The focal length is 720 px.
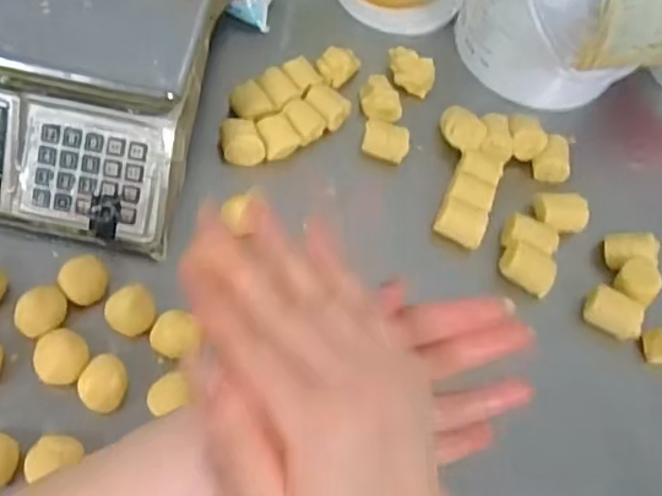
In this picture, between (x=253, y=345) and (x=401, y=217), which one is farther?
(x=401, y=217)

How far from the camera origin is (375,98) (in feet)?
2.528

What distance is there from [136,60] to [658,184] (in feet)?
1.923

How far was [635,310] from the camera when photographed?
2.309 ft

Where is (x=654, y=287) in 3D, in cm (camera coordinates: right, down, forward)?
(29.5, 3.4, 70.7)

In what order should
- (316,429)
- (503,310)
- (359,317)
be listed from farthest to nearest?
(503,310) → (359,317) → (316,429)

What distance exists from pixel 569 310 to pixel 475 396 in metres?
0.404

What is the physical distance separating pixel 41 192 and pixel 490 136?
454mm

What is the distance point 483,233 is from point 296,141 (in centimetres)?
20.5

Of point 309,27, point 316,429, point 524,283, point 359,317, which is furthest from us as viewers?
point 309,27

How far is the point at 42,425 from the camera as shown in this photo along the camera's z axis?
0.584 meters

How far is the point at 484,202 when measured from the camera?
72.5cm

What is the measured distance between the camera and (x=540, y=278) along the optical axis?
27.76 inches

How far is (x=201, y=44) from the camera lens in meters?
0.665

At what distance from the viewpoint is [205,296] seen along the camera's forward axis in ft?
0.971

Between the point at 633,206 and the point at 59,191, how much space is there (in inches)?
23.44

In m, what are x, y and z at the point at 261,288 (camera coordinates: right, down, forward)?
(-0.030, 0.017, 0.303)

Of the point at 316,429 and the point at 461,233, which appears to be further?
the point at 461,233

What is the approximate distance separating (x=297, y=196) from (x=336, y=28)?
0.978 feet

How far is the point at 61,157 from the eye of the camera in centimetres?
61.2

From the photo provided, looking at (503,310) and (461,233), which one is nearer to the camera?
(503,310)

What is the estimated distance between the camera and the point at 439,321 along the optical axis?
358 millimetres

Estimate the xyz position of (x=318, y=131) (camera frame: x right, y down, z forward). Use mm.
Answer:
(-14, -121, 737)
